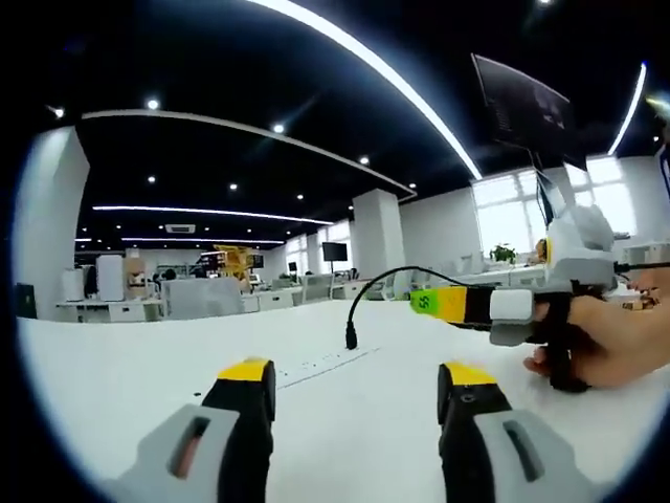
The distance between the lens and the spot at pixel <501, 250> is 2.7 meters.
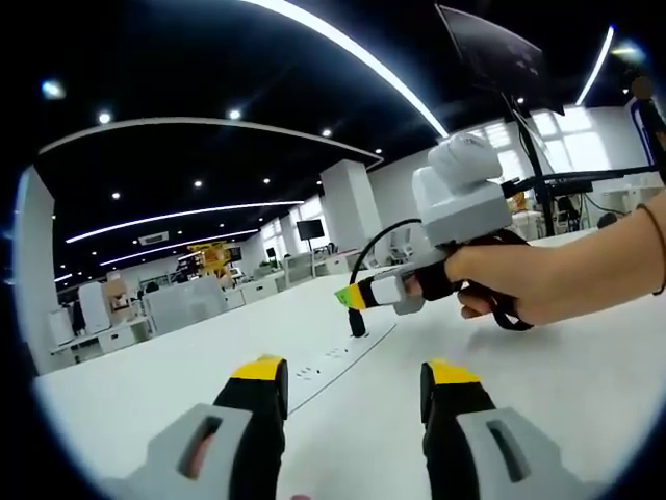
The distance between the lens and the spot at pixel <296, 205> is 5.8 meters.
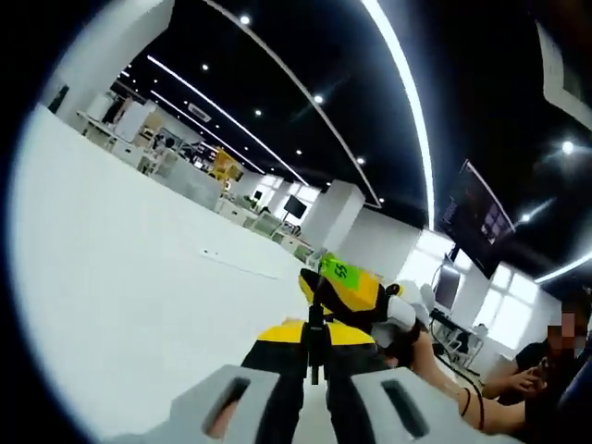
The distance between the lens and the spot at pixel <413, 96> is 1.4 meters.
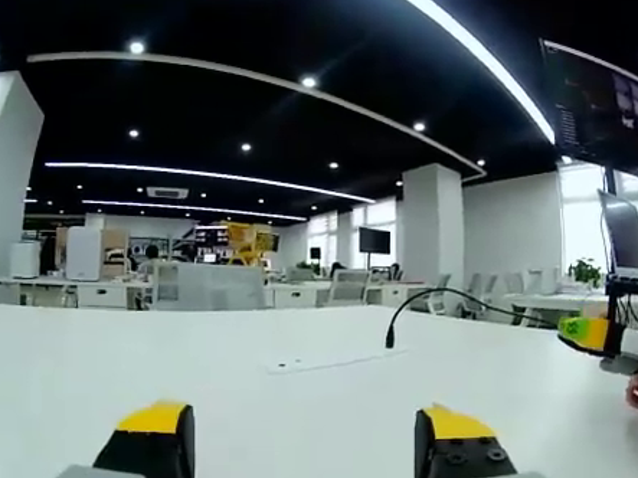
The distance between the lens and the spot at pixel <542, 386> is 0.3 meters.
